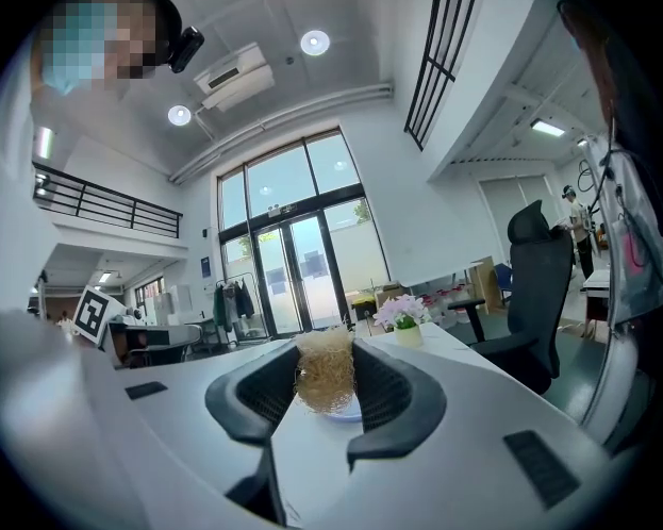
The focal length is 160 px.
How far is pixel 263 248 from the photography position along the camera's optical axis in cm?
322.7

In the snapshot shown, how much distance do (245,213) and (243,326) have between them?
2.581m

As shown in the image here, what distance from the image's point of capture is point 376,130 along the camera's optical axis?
272.8 cm

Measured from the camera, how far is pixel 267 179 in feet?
10.956

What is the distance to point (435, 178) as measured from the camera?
2.446 m

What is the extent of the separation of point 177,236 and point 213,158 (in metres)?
2.250

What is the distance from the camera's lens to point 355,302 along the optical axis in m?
2.582

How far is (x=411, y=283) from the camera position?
213.4cm

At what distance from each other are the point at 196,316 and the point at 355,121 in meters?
5.816

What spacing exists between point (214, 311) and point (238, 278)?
0.838 meters

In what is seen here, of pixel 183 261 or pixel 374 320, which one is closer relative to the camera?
pixel 374 320

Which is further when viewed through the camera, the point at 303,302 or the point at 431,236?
the point at 303,302

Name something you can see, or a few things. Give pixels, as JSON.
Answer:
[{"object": "straw-coloured wad", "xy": [326, 370]}]

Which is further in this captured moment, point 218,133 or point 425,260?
point 218,133

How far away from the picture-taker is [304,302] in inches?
119.22

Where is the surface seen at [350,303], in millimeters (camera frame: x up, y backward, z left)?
(-717, -2907, -354)

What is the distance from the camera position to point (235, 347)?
287.8 centimetres

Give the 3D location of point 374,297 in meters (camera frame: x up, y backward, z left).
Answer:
(-0.538, -2.592, -0.704)
